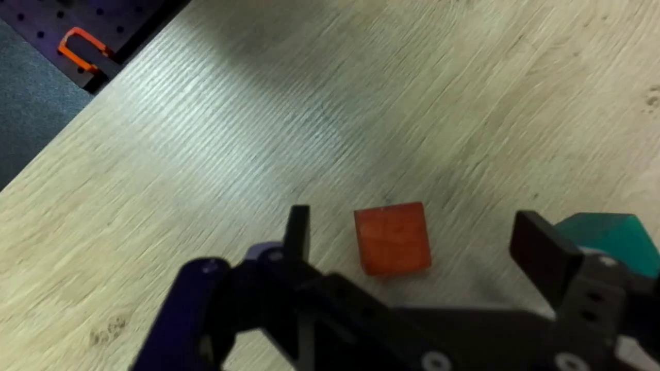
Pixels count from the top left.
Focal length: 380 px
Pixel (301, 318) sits 94 millimetres from the camera.
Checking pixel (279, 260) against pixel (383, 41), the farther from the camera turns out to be pixel (383, 41).
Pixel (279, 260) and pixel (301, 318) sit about 27 millimetres from each other.
